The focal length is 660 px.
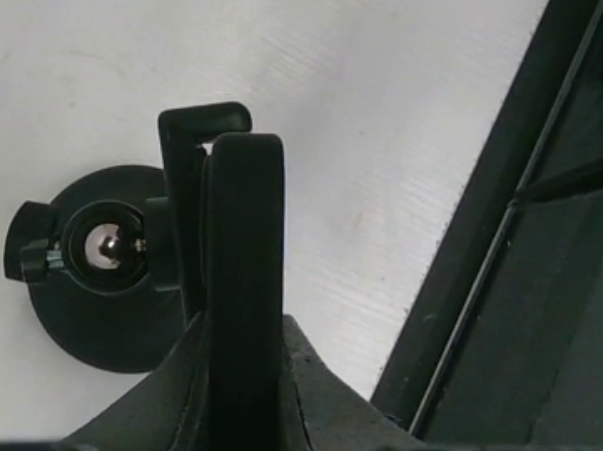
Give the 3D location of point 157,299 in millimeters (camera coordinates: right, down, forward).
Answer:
(-76, 39, 342)

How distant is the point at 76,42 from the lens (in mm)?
356

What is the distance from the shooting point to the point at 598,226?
419mm

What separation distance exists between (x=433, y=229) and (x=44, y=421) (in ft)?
0.812

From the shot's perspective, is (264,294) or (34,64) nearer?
(264,294)

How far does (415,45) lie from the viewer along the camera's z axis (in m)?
0.401

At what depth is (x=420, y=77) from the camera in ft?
1.315

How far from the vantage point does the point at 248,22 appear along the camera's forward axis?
1.240 ft

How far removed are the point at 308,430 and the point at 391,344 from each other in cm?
31.5

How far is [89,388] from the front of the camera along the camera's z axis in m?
0.347

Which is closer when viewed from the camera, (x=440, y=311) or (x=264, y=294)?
(x=264, y=294)

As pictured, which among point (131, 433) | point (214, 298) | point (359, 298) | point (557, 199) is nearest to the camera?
point (131, 433)

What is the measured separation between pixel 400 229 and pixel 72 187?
0.616ft

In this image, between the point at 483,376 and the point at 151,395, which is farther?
the point at 483,376

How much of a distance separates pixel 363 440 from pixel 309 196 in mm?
306

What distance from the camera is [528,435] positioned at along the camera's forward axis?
1.318 ft

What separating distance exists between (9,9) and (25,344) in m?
0.182

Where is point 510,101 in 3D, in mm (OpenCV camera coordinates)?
(128, -76, 416)

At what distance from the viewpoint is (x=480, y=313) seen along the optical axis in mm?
400

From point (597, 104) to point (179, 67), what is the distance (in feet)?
0.848

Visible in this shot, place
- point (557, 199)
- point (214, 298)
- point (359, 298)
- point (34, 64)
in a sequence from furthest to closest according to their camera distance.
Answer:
point (359, 298) → point (34, 64) → point (557, 199) → point (214, 298)

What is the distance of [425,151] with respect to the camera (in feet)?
1.310

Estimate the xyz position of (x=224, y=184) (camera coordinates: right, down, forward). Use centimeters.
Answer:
(-1.4, -0.7, 11.5)
